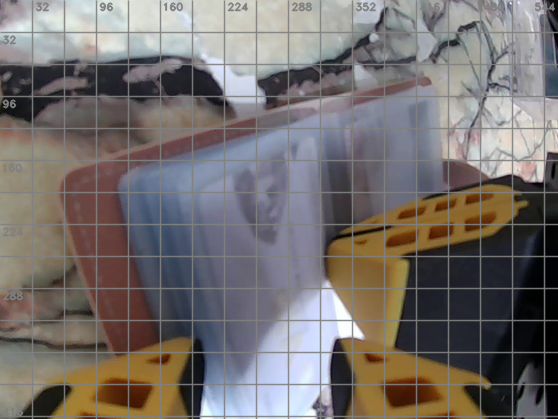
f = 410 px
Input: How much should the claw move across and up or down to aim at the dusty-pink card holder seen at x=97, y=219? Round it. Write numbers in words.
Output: Left: three centimetres, then up: three centimetres.
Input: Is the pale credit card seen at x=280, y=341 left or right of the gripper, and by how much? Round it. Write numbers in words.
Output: Right: one centimetre.
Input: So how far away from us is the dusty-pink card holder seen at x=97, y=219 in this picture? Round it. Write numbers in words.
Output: Eight centimetres.
